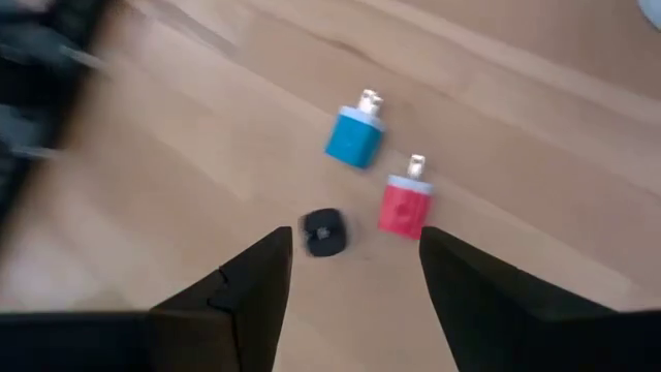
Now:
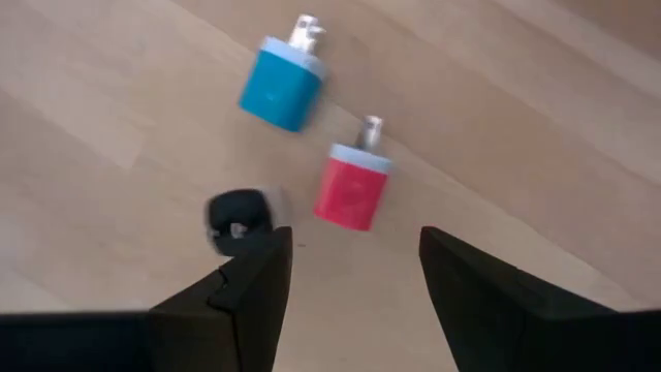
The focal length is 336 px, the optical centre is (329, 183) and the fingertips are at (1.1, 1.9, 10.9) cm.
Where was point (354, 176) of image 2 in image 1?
[404, 197]
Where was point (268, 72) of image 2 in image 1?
[344, 129]
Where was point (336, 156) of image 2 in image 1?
[390, 183]
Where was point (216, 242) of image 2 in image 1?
[308, 244]
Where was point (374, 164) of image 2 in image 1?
[419, 188]
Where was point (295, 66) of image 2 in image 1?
[362, 123]
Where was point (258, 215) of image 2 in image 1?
[336, 226]
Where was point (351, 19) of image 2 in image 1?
[402, 90]
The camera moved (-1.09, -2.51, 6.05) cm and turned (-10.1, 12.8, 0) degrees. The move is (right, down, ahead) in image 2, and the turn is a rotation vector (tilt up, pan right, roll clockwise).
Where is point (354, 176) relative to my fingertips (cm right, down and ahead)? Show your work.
Match in image 1: (404, 197)
Lens distortion: small
Corrected for the turn = (404, 197) rotated by (10.1, -12.8, 0) degrees = (328, 138)
Parallax in y = 138 − 176 = -38 px
Pixels from centre = 138 − 183 = -45 px
Depth = (focal length × move down − pixels from centre × move ahead) / parallax = (336 × (-2.51) − (-45) × 6.05) / (-38) = (-843.36 − (-272.25)) / (-38) = -571.11 / (-38) = 15.0 cm
Right of the camera = (x − centre x) × depth / focal length = (354 − 329) × 15.0 / 336 = 1.1 cm
Down from the camera = (y − centre y) × depth / focal length = (176 − 183) × 15.0 / 336 = -0.3 cm
Offset = (right, down, depth) − fingertips = (1.1, -0.3, 15.0) − (1.1, 1.9, 10.9) = (0.0, -2.2, 4.1) cm
Between the fingers? no
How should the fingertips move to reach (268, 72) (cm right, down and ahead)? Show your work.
Match in image 1: (344, 129)
Lens distortion: small
Corrected for the turn = (344, 129) rotated by (10.1, -12.8, 0) degrees = (267, 64)
Parallax in y = 64 − 72 = -8 px, too small to triangulate
Depth by eye ≈ 14.6 cm
Right of the camera = (x − centre x) × depth / focal length = (268 − 329) × 14.6 / 336 = -2.7 cm
Down from the camera = (y − centre y) × depth / focal length = (72 − 183) × 14.6 / 336 = -4.8 cm
Offset = (right, down, depth) − fingertips = (-2.7, -4.8, 14.6) − (1.1, 1.9, 10.9) = (-3.8, -6.7, 3.7) cm
Between the fingers? no
